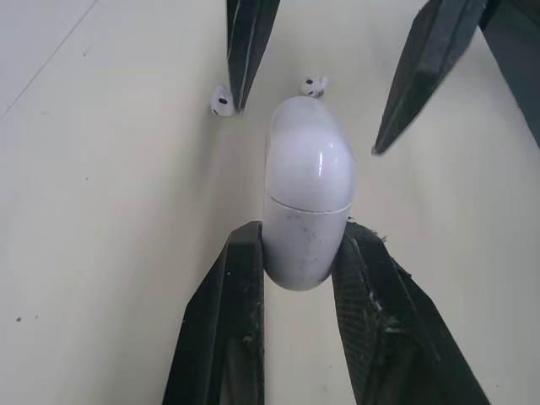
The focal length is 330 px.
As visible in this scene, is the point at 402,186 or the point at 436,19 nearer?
the point at 436,19

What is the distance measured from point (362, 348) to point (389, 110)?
0.07m

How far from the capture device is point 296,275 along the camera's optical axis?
0.08m

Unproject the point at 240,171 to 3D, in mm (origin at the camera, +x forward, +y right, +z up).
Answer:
(207, -19, 19)

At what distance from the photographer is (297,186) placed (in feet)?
0.22

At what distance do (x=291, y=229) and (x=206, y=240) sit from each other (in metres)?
0.12

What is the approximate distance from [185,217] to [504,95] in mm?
272

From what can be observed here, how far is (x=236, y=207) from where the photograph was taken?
194 millimetres

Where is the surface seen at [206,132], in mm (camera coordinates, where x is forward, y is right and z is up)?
(219, -43, 46)

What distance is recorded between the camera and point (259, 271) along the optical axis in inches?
2.71

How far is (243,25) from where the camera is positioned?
0.10 meters

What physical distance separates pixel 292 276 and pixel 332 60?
23.5 cm

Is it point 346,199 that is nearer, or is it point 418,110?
point 346,199

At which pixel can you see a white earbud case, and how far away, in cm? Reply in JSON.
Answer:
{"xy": [307, 202], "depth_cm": 6.9}

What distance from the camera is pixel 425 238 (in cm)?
19.0

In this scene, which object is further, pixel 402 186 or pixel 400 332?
pixel 402 186

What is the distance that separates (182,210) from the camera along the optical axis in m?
0.19

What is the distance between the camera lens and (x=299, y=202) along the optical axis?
0.226 feet
